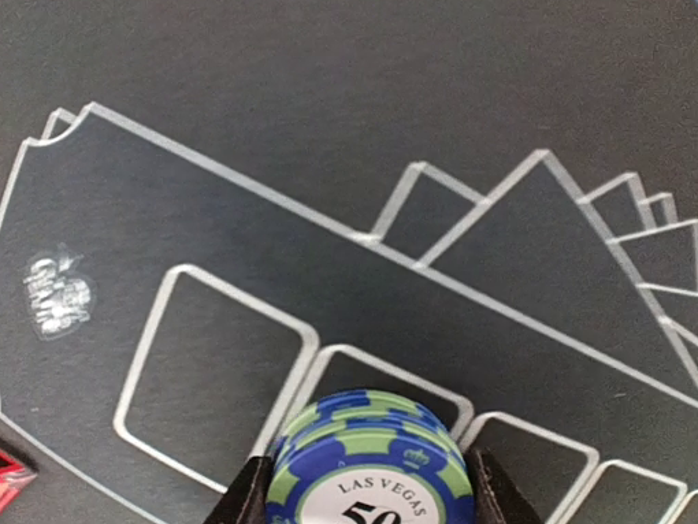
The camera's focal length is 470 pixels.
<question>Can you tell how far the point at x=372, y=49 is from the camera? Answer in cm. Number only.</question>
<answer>8.7</answer>
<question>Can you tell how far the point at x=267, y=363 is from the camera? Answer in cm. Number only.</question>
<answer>9.5</answer>
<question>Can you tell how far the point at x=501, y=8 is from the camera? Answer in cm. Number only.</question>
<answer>8.4</answer>
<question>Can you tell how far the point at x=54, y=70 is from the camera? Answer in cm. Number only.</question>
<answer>9.0</answer>
